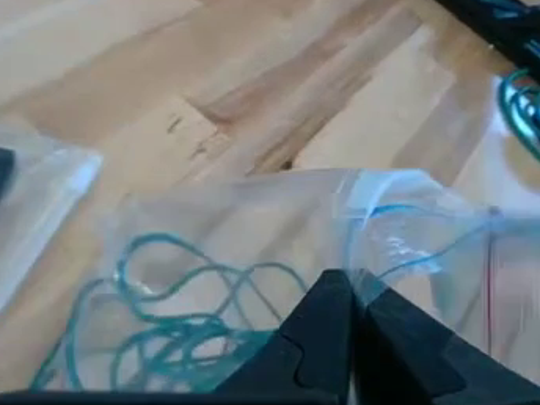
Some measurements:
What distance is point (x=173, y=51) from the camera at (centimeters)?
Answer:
34.0 cm
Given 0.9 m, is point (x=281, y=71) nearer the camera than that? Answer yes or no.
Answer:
Yes
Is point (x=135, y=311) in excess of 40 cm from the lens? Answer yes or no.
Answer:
No
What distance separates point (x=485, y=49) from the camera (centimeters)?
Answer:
47.9 cm
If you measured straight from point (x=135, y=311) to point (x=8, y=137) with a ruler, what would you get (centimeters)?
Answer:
11.3 cm
